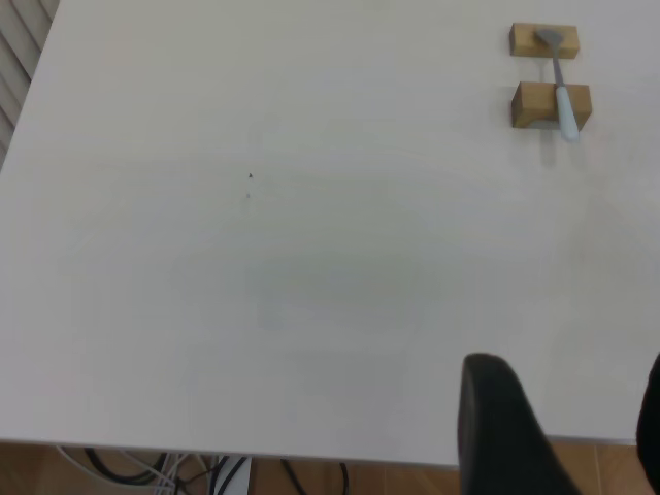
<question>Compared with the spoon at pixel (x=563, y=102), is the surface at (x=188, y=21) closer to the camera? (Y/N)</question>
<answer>N</answer>
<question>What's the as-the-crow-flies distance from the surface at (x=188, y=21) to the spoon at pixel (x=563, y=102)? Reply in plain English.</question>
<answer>Around 36.6 centimeters, point to point.</answer>
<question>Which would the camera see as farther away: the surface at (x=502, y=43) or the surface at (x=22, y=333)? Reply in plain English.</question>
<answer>It would be the surface at (x=502, y=43).</answer>
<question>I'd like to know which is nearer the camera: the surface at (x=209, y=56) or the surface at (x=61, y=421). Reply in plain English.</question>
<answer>The surface at (x=61, y=421) is closest.</answer>
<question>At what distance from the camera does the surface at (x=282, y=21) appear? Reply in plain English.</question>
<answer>About 63.1 centimeters.</answer>
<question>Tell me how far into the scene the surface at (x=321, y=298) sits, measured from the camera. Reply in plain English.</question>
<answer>I'd estimate 50.3 centimeters.</answer>
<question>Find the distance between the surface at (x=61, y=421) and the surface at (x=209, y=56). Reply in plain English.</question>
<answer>approx 35.5 centimeters</answer>
